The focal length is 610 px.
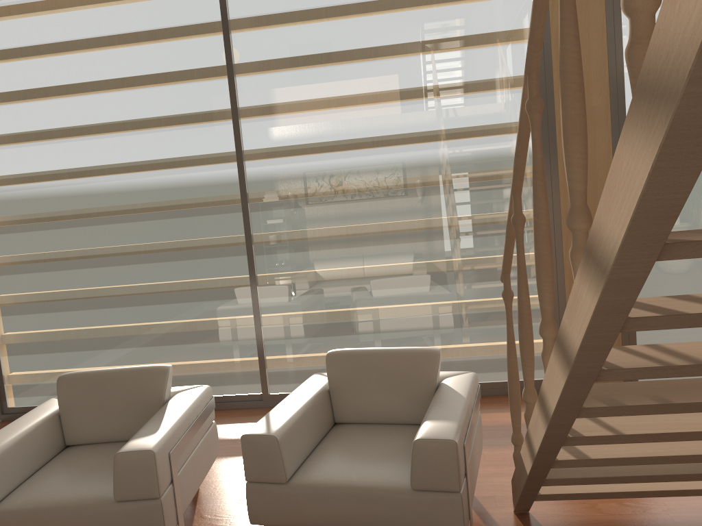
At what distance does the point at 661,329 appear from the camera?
4.07ft

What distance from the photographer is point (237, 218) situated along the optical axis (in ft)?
14.7

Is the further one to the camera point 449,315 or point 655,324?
point 449,315

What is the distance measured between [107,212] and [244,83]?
1.43 meters

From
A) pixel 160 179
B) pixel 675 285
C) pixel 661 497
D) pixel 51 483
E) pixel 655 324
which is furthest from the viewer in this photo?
pixel 160 179

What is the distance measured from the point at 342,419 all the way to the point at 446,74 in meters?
2.48

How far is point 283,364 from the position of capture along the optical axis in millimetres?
4531

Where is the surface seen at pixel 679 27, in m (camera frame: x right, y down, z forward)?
(0.38, -0.27, 0.70)

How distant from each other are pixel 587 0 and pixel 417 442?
10.7ft

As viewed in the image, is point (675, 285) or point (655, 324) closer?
point (655, 324)

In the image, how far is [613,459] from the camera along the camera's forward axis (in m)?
2.12

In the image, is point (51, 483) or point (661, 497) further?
point (661, 497)

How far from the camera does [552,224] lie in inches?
166

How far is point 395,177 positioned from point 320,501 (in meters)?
2.48

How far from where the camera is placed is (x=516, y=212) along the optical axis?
2.15 m

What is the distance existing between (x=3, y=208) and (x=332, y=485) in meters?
3.69

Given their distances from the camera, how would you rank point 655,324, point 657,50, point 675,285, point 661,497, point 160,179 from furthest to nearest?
1. point 160,179
2. point 675,285
3. point 661,497
4. point 655,324
5. point 657,50

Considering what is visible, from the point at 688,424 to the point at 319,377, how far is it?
176 cm

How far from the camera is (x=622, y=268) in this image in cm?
103

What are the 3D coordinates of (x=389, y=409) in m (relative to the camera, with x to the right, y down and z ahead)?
(0.18, 0.71, 2.92)

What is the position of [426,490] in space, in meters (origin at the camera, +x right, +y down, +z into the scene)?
(0.28, 0.86, 2.29)

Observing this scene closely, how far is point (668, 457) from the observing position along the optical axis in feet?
6.88

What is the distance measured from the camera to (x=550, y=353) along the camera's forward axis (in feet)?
5.81
